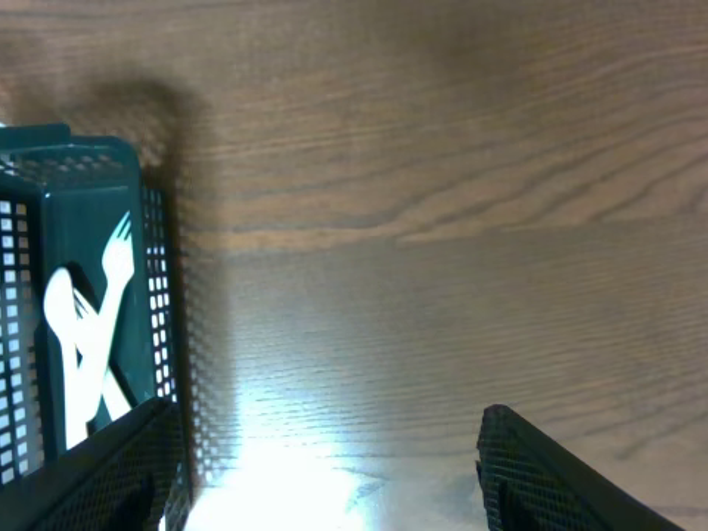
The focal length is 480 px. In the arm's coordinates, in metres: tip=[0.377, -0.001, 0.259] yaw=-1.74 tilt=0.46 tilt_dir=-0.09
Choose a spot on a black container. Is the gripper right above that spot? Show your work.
Black container: at (37, 191)
Spot straight below the gripper: (341, 319)
Gap right in the picture ~ -0.228 m
Gap up in the picture ~ 0.095 m
Picture right, in the arm's axes = (cos(yaw), sin(yaw)) = (cos(-1.74), sin(-1.74)) = (-0.168, -0.986)
Picture up, in the arm's axes = (-sin(yaw), cos(yaw)) = (0.986, -0.168)
Move = gap right * picture right + gap up * picture up = -0.228 * (-0.168, -0.986) + 0.095 * (0.986, -0.168) = (0.132, 0.209) m
New position = tip + move = (0.377, -0.001) + (0.132, 0.209) = (0.509, 0.208) m
Length of the move = sqrt(0.132**2 + 0.209**2) = 0.247 m
Lined up (within 0.02 m)? 0.247 >= 0.02, so no
